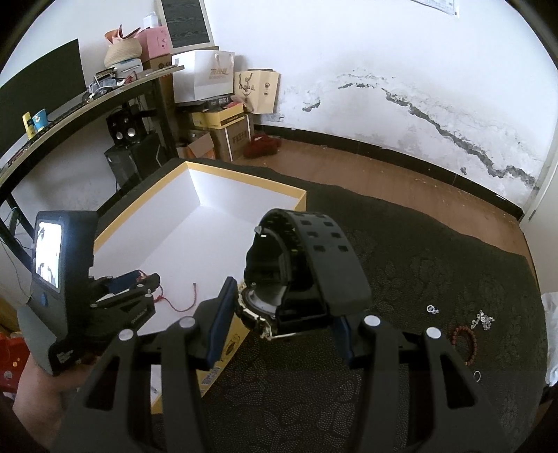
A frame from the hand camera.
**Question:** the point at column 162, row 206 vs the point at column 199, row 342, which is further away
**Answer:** the point at column 162, row 206

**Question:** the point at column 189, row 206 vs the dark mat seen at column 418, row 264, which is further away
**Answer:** the point at column 189, row 206

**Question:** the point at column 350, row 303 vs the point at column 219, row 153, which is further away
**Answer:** the point at column 219, row 153

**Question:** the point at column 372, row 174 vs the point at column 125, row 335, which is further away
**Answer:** the point at column 372, row 174

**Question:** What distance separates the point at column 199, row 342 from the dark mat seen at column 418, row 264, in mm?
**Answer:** 359 millimetres

